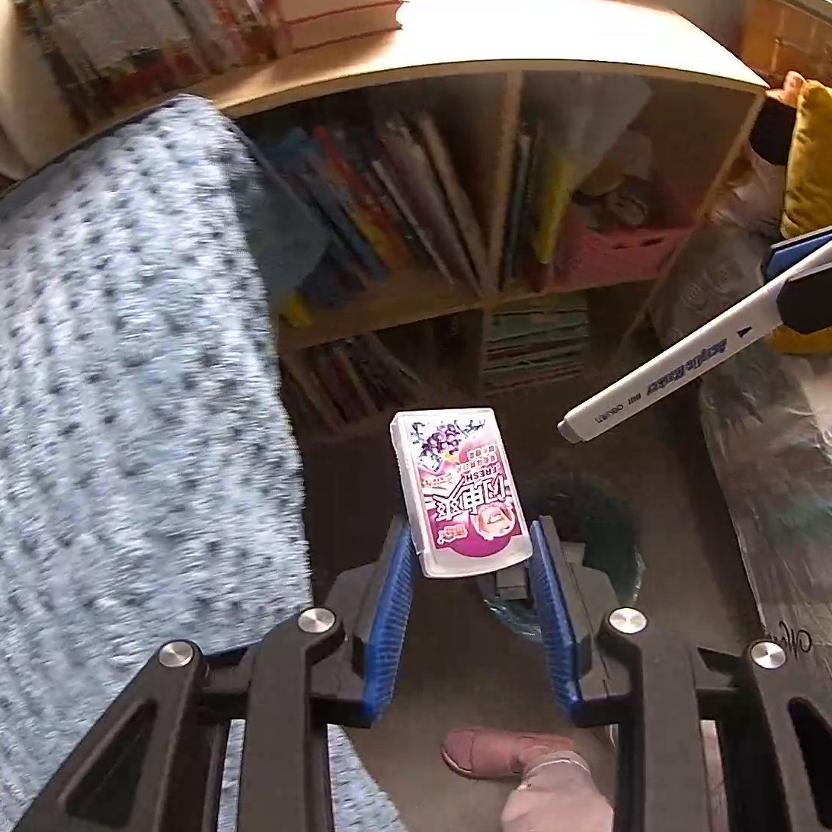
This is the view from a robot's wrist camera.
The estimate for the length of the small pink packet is 4.4 cm.
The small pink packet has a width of 2.8 cm.
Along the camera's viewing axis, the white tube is 11.6 cm out.
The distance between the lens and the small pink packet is 11.3 cm.
